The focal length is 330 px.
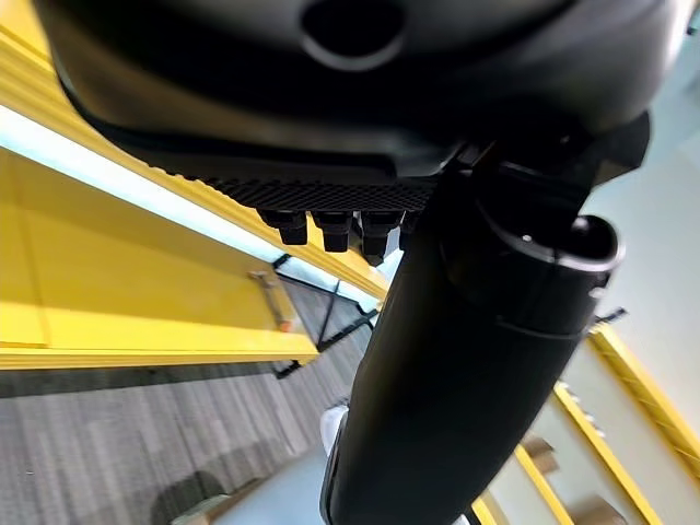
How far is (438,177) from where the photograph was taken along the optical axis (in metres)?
0.075

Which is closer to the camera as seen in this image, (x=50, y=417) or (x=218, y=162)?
(x=218, y=162)

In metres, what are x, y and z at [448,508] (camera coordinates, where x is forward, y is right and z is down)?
(0.099, 0.024, 0.069)

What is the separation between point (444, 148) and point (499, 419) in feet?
0.219

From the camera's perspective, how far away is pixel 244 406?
1.081m

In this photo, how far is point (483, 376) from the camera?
79mm

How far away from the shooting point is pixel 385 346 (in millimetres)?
90

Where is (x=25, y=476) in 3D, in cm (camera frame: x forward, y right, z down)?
(56.3, -60.3, 35.1)

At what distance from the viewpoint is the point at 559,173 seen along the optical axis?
0.066 m

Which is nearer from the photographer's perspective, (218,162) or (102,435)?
(218,162)

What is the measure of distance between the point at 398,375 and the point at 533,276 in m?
0.041

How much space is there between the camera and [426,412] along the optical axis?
86mm

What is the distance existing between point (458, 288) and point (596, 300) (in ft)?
0.098

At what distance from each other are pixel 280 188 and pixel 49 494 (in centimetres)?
84.7

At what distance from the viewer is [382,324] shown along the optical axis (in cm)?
9.3

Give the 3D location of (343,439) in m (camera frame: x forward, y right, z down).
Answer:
(0.110, -0.008, 0.054)

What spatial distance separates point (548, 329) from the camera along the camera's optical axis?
73mm

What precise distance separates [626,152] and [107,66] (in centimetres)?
9.2

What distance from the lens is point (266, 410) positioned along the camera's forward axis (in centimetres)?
114.4

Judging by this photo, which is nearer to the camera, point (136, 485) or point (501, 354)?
point (501, 354)

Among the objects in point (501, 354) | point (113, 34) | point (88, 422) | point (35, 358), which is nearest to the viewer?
point (113, 34)

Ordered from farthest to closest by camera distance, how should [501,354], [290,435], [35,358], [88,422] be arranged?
1. [290,435]
2. [88,422]
3. [35,358]
4. [501,354]

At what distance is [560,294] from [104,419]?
0.962 m
